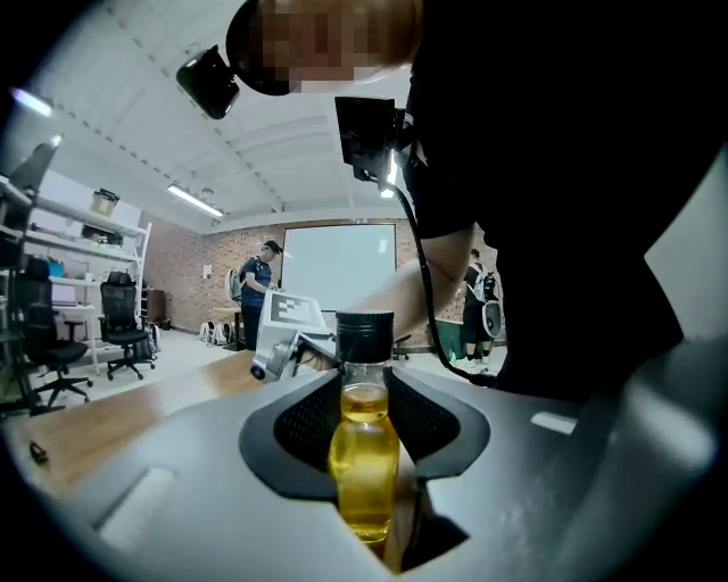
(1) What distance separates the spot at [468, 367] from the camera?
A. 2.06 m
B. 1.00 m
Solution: A
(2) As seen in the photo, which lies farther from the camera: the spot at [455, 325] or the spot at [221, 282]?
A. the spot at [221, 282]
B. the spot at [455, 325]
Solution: A
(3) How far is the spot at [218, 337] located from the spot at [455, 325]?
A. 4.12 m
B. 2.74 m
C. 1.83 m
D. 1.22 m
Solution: A
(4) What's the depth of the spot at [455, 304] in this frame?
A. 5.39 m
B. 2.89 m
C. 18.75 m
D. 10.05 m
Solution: B
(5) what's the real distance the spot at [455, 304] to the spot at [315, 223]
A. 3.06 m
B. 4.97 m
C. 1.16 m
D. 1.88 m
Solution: A
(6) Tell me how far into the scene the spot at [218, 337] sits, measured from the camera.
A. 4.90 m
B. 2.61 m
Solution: B
